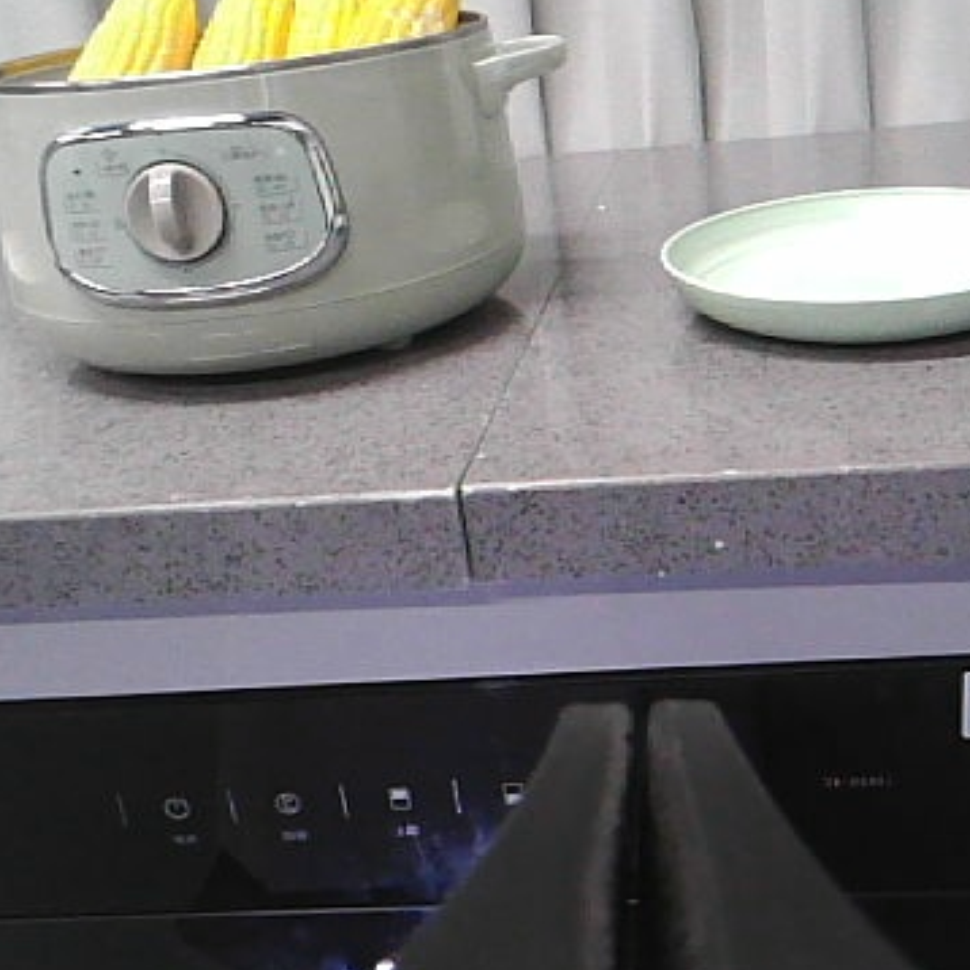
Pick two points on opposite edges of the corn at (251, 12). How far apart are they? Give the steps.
Physical size ≈ 4.0 cm
Endpoints: (214, 5), (291, 20)
Size in the image = √((291 - 214)² + (20 - 5)²) = 78 px
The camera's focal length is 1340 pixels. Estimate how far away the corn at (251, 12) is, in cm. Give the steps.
Distance from the camera = focal length × physical size / size in the image = 1340 × 4.0 / 78 = 68.7 cm
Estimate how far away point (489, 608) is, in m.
0.507
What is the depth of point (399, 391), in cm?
57.7
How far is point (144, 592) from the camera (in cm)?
50.0
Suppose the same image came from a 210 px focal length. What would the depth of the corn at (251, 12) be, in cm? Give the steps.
Distance from the camera = focal length × physical size / size in the image = 210 × 4.0 / 78 = 10.8 cm
